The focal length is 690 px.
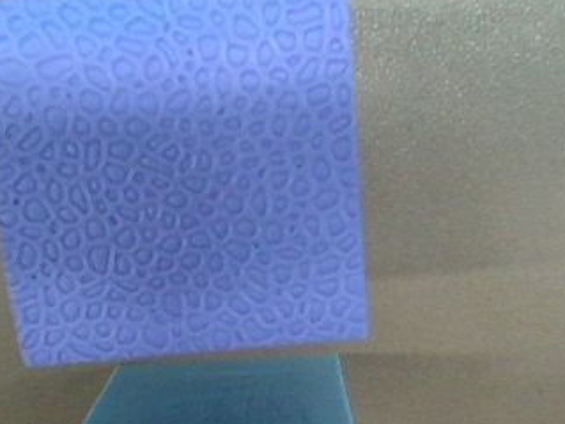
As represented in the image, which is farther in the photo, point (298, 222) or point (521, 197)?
point (521, 197)

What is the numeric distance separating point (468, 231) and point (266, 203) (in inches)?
3.20

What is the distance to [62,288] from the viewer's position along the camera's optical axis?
4.56 inches

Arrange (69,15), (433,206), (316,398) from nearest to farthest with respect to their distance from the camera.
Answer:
(69,15) < (316,398) < (433,206)

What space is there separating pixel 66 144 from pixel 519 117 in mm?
110

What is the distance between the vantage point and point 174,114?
10.9 cm

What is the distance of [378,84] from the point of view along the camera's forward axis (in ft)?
0.553

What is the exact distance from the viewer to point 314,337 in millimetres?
117

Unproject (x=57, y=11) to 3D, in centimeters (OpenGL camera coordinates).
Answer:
(-3.4, 3.0, -10.6)

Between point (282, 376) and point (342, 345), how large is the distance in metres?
0.023

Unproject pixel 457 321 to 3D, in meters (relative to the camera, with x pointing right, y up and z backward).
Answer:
(0.046, -0.029, -0.179)

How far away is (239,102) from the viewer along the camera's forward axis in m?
0.108

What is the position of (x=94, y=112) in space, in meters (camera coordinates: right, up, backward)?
(-0.029, 0.015, -0.109)

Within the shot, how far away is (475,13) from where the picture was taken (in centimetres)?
16.6

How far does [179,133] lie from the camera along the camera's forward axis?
0.358 ft

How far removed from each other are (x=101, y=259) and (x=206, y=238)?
18 mm

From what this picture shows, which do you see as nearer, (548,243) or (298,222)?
(298,222)

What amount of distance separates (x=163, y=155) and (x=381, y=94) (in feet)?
0.247

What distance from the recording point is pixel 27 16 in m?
0.106

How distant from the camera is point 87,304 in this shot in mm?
116

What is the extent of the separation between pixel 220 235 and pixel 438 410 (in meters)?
0.102

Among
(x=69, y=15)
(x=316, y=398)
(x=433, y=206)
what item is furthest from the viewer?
(x=433, y=206)
